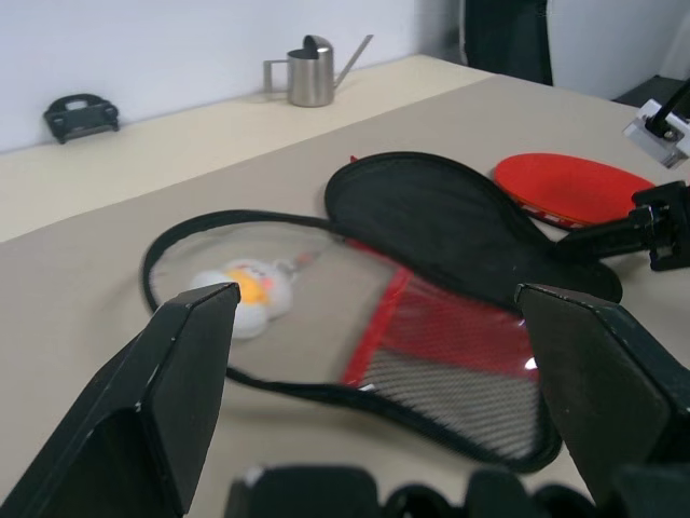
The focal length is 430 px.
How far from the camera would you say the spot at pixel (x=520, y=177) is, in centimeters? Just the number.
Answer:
46.2
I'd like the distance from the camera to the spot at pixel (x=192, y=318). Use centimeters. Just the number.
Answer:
7.5
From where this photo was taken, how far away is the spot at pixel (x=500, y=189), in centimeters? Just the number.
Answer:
42.7
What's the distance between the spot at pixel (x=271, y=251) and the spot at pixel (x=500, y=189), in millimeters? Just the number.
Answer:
240
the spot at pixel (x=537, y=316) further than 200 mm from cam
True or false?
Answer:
False
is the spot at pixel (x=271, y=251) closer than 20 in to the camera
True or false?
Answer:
True
